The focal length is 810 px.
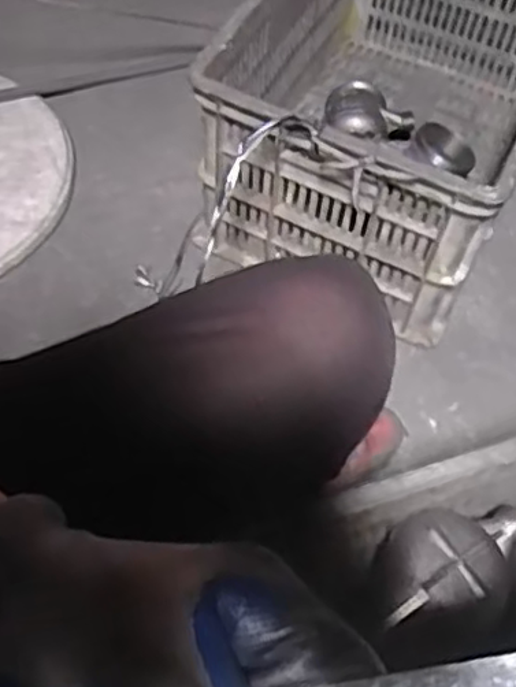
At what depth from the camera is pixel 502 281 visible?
3.145 feet

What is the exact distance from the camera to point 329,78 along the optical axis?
43.79 inches

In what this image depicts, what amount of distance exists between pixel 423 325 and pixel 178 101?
45.5 cm

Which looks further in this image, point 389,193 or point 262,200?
point 262,200

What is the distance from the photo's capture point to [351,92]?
0.977 meters

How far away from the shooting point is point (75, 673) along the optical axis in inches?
8.56

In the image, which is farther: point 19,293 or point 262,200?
point 19,293

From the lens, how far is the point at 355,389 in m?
0.418

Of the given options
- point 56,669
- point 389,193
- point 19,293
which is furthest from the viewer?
point 19,293

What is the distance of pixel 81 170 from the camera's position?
1.006 m

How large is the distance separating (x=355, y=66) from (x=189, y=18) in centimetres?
24.7

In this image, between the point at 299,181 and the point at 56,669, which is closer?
the point at 56,669

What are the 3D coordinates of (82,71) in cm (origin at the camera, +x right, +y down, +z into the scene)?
(-24.6, -38.1, 110.0)

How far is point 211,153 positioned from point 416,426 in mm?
357

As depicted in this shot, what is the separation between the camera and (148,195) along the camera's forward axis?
0.989m

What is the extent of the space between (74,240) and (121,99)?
0.852 feet

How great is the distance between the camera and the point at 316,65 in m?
1.072

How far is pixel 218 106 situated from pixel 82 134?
359mm

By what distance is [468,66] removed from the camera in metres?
1.076

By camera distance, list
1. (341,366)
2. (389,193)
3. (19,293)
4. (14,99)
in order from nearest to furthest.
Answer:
(341,366), (389,193), (19,293), (14,99)

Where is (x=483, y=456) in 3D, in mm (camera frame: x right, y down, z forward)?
(153, 74, 570)

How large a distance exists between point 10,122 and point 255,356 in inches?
29.32

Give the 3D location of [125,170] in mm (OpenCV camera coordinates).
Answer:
(-170, -222, 1018)
